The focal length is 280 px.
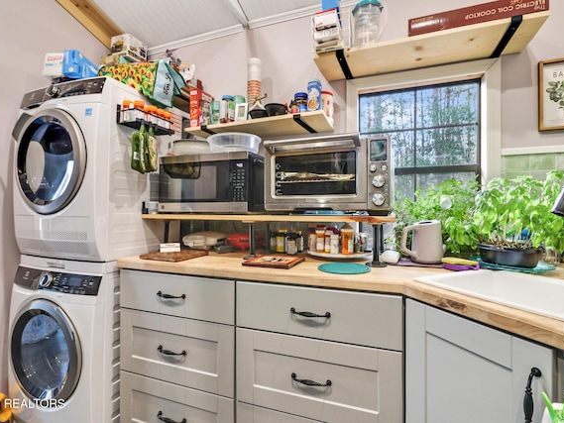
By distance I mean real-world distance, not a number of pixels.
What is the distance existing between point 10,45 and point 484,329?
9.18ft

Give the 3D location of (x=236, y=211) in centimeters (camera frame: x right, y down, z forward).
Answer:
(-25, 0, 157)

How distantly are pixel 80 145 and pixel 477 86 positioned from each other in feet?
7.41

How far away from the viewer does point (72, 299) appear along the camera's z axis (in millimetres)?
1469

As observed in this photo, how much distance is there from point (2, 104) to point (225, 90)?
1.35 m

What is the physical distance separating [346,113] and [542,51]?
106cm

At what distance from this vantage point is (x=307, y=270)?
4.03ft

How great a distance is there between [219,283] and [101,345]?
732 mm

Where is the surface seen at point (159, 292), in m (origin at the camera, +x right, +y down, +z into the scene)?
(-0.59, 0.39, 1.39)

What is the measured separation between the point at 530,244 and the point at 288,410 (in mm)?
1233

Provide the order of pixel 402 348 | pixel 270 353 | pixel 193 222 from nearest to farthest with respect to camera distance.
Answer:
pixel 402 348 → pixel 270 353 → pixel 193 222

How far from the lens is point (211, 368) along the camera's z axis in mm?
1270

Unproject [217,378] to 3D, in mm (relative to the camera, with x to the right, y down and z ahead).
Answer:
(-283, 740, 1252)

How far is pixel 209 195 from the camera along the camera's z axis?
1654 mm

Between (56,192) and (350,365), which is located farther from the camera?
(56,192)

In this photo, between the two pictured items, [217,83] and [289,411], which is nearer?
[289,411]

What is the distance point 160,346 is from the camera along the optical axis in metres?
1.38

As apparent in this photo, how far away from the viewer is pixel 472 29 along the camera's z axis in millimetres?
1267

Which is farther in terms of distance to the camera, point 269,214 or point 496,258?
point 269,214

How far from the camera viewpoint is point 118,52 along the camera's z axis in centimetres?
226

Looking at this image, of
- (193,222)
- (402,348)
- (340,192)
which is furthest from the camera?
(193,222)

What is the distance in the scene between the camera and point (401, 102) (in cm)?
185

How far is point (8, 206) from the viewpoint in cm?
183
